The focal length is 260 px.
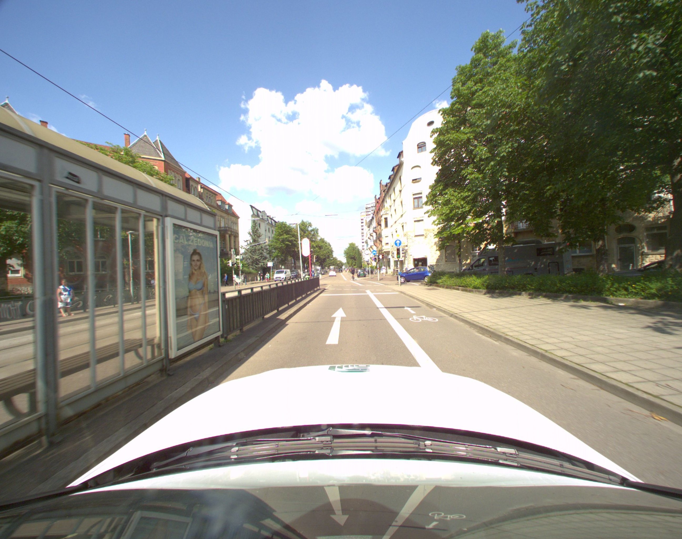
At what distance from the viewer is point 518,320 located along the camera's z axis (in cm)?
628

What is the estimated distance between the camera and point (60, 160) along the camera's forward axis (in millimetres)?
2197

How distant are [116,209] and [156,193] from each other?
55cm

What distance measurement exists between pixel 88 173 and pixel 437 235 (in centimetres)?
2697

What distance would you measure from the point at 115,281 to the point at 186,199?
1588mm

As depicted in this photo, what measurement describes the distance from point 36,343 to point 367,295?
13.1 metres

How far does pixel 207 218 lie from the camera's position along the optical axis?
14.5 feet

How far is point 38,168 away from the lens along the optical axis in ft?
6.67

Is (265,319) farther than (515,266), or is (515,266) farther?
(515,266)

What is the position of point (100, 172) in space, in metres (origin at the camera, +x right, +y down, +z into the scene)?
(-2.44, -0.93, 2.54)

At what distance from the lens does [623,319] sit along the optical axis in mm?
5671

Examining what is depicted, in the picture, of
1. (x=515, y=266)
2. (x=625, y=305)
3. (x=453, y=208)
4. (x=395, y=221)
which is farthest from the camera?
(x=395, y=221)

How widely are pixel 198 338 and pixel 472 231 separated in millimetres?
14399

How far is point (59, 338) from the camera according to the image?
2123 mm

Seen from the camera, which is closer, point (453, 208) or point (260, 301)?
point (260, 301)

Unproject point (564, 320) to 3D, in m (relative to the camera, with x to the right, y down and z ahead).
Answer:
(5.08, 1.20, 5.92)

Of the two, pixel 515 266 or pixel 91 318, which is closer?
pixel 91 318

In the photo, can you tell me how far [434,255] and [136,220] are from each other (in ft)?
103

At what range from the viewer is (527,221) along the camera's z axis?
14459 millimetres

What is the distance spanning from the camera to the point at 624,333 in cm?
473

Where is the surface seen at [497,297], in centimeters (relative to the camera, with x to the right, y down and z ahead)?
(591, 114, 995)

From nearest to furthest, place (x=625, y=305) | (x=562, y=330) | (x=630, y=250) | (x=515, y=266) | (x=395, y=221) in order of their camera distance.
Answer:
(x=562, y=330)
(x=625, y=305)
(x=515, y=266)
(x=630, y=250)
(x=395, y=221)

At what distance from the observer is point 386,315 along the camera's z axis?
8.12 meters
